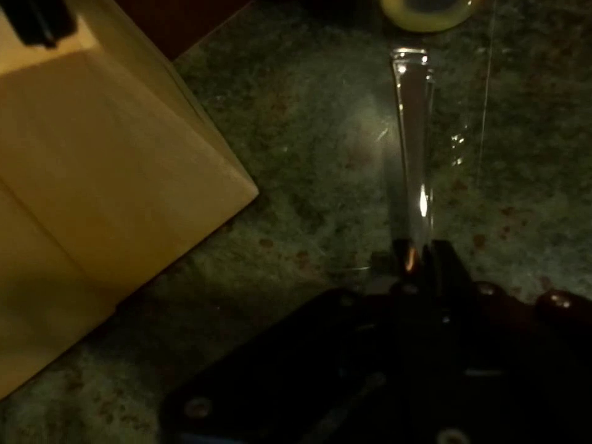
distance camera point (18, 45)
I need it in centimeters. Point (18, 45) sits about 11.8 centimeters away.
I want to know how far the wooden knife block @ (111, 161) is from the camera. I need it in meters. 0.155 meters.
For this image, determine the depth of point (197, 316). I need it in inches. Maybe 8.5 inches.
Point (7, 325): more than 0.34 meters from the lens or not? No.
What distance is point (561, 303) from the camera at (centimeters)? It's 11.2 centimeters away.
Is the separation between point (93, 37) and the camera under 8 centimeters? No.
